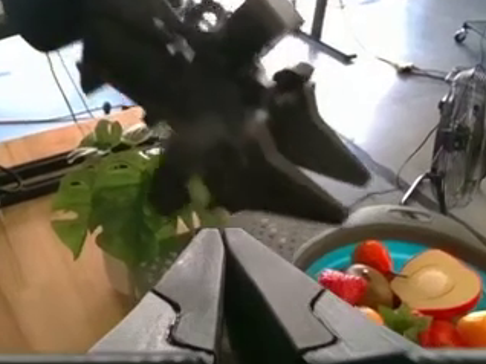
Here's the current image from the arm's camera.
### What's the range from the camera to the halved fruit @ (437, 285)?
~36.1 centimetres

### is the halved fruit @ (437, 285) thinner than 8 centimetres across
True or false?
true

